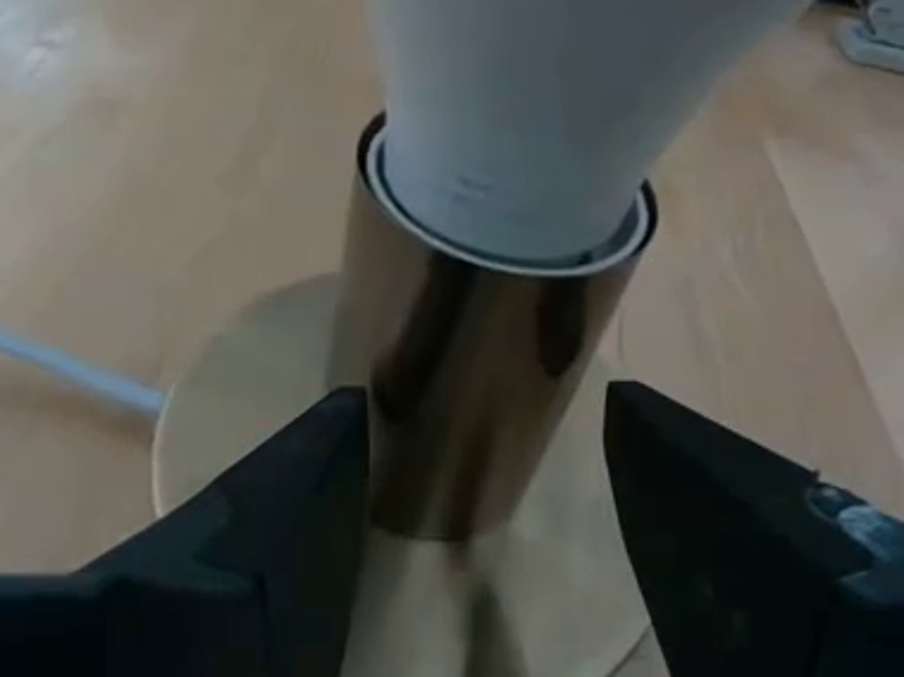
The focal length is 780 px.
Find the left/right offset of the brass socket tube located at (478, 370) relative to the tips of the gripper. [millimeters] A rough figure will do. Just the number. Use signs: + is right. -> -2
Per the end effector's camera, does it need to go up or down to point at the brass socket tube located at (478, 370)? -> up
